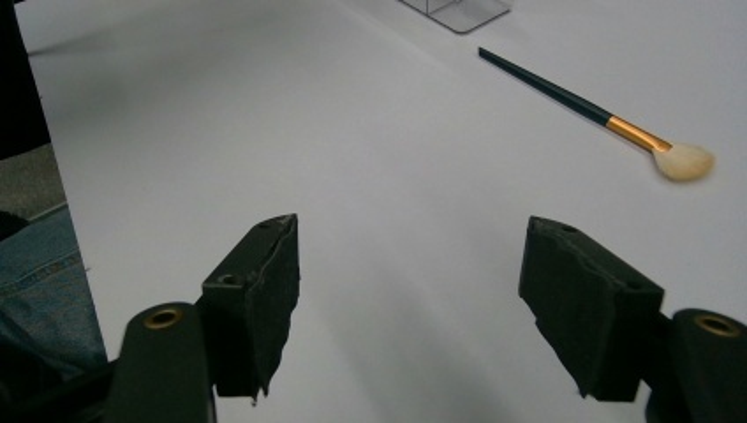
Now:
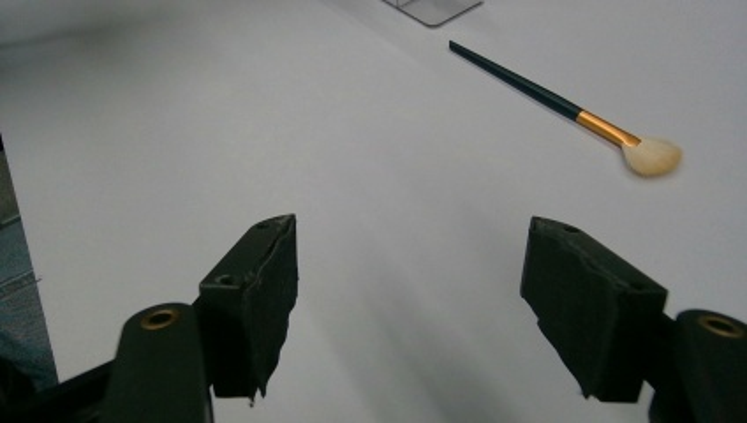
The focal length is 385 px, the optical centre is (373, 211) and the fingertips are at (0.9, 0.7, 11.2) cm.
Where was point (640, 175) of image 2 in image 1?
[671, 180]
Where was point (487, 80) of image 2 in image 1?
[516, 85]
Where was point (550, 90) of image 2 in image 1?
[578, 95]
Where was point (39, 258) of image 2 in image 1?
[87, 247]
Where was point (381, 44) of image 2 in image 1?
[411, 50]
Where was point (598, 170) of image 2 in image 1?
[627, 174]
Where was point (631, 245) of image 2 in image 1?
[663, 248]
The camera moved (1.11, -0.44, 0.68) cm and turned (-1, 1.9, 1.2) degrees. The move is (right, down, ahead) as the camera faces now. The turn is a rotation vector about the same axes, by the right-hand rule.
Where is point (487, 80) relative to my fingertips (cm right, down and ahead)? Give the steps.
Match in image 1: (516, 85)
Lens distortion: small
Corrected for the turn = (516, 85) rotated by (1, -1.9, -1.2) degrees = (500, 76)
Shift in x = 500 − 487 = 13 px
Pixels from centre = 500 − 373 = 127 px
Depth = (focal length × move right − pixels from centre × move ahead) / shift = (385 × 1.11 − 127 × 0.68) / 13 = (427.35 − 86.36) / 13 = 340.99 / 13 = 26.2 cm
Right of the camera = (x − centre x) × depth / focal length = (487 − 373) × 26.2 / 385 = 7.8 cm
Down from the camera = (y − centre y) × depth / focal length = (80 − 211) × 26.2 / 385 = -8.9 cm
From the fingertips = (right, down, depth) − fingertips = (7.8, -8.9, 26.2) − (0.9, 0.7, 11.2) = (6.9, -9.6, 15.0) cm
If I closed now, would that point be between the fingertips? no
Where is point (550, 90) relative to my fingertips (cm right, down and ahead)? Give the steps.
Match in image 1: (578, 95)
Lens distortion: small, but the shift is too small to rely on once the turn is undone
Depth ≈ 24.4 cm
Right of the camera = (x − centre x) × depth / focal length = (550 − 373) × 24.4 / 385 = 11.2 cm
Down from the camera = (y − centre y) × depth / focal length = (90 − 211) × 24.4 / 385 = -7.7 cm
From the fingertips = (right, down, depth) − fingertips = (11.2, -7.7, 24.4) − (0.9, 0.7, 11.2) = (10.3, -8.4, 13.2) cm
If I closed now, would that point be between the fingertips? no
